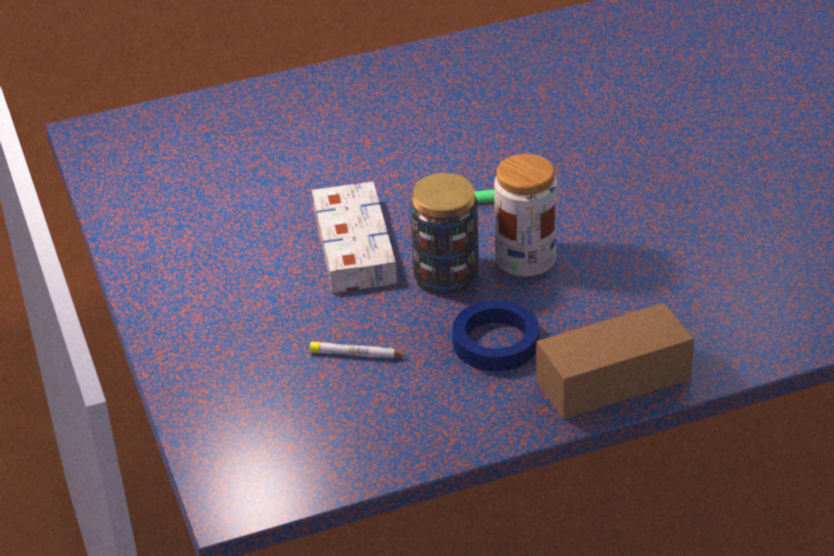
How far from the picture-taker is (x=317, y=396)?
6.906 ft

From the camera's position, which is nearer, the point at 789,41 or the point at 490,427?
the point at 490,427

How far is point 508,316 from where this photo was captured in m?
2.188

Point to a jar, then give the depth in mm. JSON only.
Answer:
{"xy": [445, 233], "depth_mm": 2178}

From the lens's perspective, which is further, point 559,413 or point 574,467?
point 574,467

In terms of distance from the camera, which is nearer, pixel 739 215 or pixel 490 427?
pixel 490 427

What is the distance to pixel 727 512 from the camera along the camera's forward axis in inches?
115.45

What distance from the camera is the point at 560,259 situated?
7.525 feet

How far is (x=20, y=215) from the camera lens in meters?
2.096

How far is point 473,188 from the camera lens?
2.189 meters

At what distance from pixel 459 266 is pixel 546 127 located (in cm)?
40.1

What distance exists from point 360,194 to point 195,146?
307mm

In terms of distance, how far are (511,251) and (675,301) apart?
0.219m

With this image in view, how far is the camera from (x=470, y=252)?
87.21 inches

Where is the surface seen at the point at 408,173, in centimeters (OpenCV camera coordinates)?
(-1.2, -14.8, 245.7)

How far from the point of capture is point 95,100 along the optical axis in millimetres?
3994

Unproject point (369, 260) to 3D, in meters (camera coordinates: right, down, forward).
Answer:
(-0.061, -0.023, 2.247)

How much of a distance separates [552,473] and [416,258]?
2.953 ft
